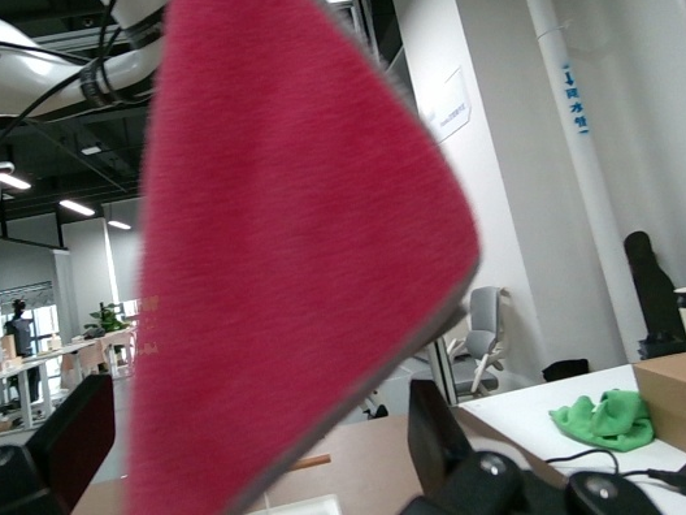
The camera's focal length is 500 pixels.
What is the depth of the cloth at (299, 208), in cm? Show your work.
Actual size ≈ 8.7 cm
Edges: (145, 200), (473, 219)
Size in pixels = √((473 − 145)² + (219 − 200)²) = 329 px
Distance from the camera = focal length × actual size ÷ size in pixels = 500 × 8.7 ÷ 329 = 13.2 cm
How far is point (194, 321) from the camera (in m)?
0.125
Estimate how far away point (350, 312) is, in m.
0.129
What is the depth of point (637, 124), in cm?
250.2
